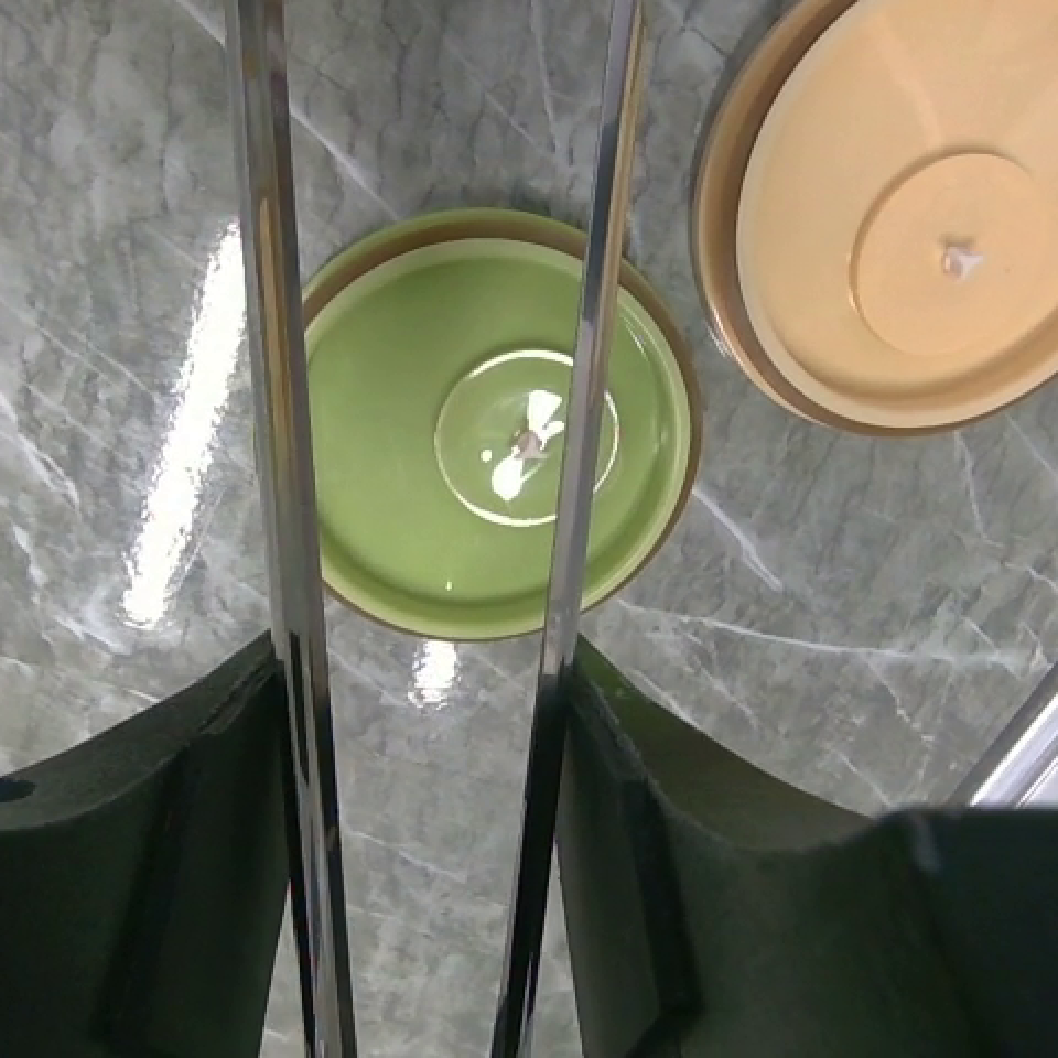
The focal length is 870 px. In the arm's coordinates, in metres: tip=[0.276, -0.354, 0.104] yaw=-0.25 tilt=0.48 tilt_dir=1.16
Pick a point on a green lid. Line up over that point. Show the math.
Green lid: at (439, 351)
Where the gripper would land: (418, 480)
Gap right in the image: about 0.005 m
Gap up in the image: about 0.033 m
Image right, in the arm's axes = (cos(yaw), sin(yaw)) = (cos(-0.25), sin(-0.25)) = (0.969, -0.247)
Image up, in the arm's axes = (-sin(yaw), cos(yaw)) = (0.247, 0.969)
Move = gap right * image right + gap up * image up = 0.005 * (0.969, -0.247) + 0.033 * (0.247, 0.969) = (0.013, 0.031) m
New position = tip + move = (0.276, -0.354) + (0.013, 0.031) = (0.289, -0.323) m
Length of the move = sqrt(0.013^2 + 0.031^2) = 0.034 m
Lined up before the move (within 0.02 m)? 0.034 >= 0.02, so no
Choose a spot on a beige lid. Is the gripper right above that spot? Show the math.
Beige lid: at (955, 197)
Where the gripper would land: (418, 480)
Gap right in the image: about 0.126 m
Gap up in the image: about 0.069 m
Image right, in the arm's axes = (cos(yaw), sin(yaw)) = (cos(-0.25), sin(-0.25)) = (0.969, -0.247)
Image up, in the arm's axes = (-sin(yaw), cos(yaw)) = (0.247, 0.969)
Move = gap right * image right + gap up * image up = 0.126 * (0.969, -0.247) + 0.069 * (0.247, 0.969) = (0.139, 0.036) m
New position = tip + move = (0.276, -0.354) + (0.139, 0.036) = (0.415, -0.318) m
Length of the move = sqrt(0.139^2 + 0.036^2) = 0.144 m
Lined up (within 0.02 m)? 0.144 >= 0.02, so no
